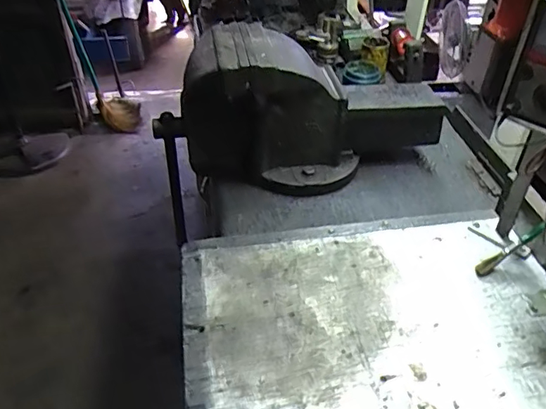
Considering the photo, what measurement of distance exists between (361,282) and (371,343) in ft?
0.370

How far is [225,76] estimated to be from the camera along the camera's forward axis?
2.702 ft

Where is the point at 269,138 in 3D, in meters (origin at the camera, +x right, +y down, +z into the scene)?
(-0.007, -0.131, 0.989)

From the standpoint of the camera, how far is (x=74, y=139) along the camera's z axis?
8.975 ft

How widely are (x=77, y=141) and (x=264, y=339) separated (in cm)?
234.2

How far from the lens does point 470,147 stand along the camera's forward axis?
1118 mm

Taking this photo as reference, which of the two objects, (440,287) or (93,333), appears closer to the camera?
(440,287)

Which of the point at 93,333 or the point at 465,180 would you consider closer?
the point at 465,180

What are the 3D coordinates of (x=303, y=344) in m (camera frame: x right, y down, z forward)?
(0.043, 0.194, 0.694)

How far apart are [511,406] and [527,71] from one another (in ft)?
1.461

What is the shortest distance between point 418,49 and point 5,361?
1.699 meters

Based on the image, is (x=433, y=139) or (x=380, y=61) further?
(x=380, y=61)

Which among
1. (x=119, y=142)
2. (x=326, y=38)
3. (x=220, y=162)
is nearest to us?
(x=220, y=162)

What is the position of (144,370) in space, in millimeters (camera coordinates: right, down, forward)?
(-442, 574, 1757)

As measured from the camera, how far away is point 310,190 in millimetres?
979

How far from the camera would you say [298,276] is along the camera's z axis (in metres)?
0.792

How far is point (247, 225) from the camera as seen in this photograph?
91.6 cm

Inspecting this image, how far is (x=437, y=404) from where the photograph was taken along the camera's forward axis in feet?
2.050

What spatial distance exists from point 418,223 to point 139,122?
84.73 inches

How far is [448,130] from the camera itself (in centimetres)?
114.6

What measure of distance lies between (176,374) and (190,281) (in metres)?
1.098

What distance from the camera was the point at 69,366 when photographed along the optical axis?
1765 mm

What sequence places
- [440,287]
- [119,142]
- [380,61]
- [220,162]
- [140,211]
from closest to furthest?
[440,287]
[220,162]
[380,61]
[140,211]
[119,142]
